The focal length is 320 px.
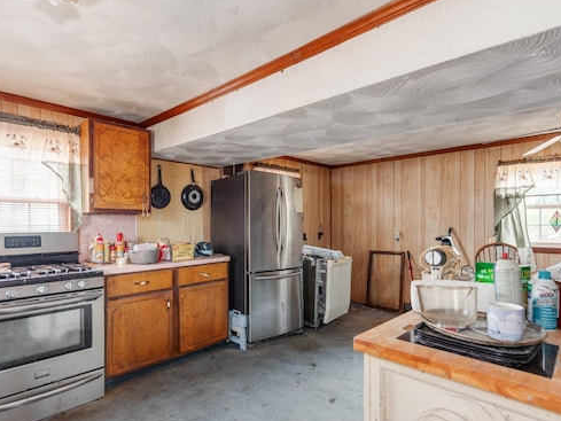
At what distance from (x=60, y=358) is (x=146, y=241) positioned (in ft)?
4.73

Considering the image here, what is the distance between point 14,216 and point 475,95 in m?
3.43

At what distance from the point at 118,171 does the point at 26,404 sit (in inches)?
74.2

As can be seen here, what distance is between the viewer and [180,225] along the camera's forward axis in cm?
368

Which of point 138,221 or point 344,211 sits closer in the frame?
point 138,221

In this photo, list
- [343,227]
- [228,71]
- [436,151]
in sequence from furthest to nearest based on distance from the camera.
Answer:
[343,227]
[436,151]
[228,71]

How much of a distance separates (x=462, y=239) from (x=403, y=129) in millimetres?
2532

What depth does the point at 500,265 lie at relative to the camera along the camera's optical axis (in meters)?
1.47

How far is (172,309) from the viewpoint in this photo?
2.89 meters

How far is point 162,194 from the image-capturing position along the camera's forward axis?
11.4 ft

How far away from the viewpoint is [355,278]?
212 inches

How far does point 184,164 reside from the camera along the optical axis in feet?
12.3

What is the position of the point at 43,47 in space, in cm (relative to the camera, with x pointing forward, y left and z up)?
(185, 141, 96)

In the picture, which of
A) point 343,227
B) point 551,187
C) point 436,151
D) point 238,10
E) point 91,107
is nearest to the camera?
point 238,10

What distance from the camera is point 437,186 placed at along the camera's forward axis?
472 centimetres

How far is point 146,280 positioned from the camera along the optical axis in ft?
8.86

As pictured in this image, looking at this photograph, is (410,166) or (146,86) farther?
(410,166)

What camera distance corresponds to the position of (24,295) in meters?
1.97

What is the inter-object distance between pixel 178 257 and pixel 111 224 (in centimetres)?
74

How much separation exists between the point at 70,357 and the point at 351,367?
7.66 feet

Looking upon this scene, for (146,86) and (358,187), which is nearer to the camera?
(146,86)

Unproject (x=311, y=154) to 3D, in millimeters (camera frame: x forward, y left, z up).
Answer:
(4791, -422, 801)

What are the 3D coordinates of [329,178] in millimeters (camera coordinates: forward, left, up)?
(5801, -831, 547)
